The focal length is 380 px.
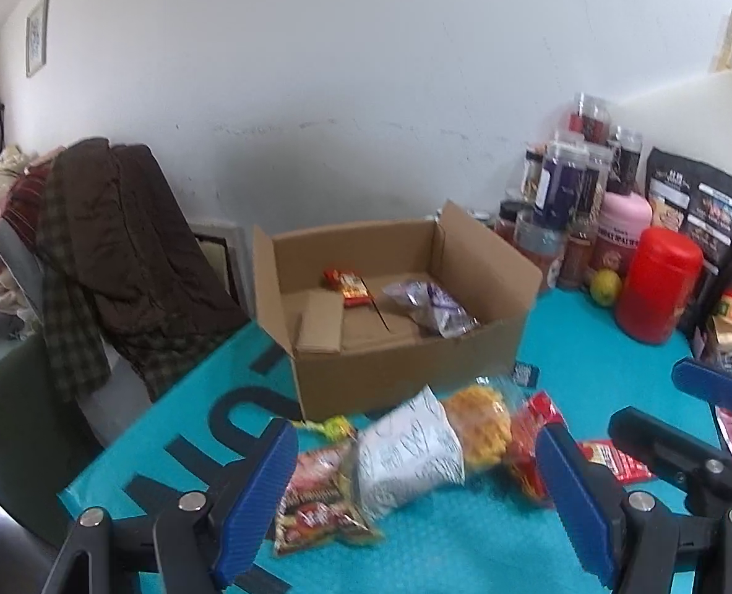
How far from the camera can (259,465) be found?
0.09m

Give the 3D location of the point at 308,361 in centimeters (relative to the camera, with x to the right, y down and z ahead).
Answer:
(-4.7, 5.1, 30.0)

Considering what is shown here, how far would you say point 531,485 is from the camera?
254 mm

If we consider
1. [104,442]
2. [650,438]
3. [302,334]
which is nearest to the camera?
[650,438]

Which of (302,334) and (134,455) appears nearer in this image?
(134,455)

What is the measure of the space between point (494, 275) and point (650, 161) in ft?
1.28

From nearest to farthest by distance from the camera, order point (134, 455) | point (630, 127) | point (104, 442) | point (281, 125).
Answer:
point (134, 455) → point (630, 127) → point (104, 442) → point (281, 125)

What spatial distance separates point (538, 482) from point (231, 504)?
0.26 meters

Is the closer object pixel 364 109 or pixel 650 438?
pixel 650 438

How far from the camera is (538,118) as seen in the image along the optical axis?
568 mm

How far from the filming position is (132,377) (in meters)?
0.71

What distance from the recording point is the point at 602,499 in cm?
6.3

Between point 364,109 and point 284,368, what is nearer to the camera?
point 284,368

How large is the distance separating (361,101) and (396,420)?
0.63 meters

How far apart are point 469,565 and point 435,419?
121 mm

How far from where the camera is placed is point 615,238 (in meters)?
0.48

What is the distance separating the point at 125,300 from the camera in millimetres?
707

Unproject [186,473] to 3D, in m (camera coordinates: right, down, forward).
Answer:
(-0.166, 0.153, 0.288)

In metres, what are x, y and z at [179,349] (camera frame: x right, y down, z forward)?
(-0.436, 0.113, 0.800)

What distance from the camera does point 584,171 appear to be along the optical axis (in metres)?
0.42

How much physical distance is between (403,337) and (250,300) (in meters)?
0.77

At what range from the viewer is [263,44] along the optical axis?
0.69m

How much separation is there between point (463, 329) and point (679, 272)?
0.975 ft
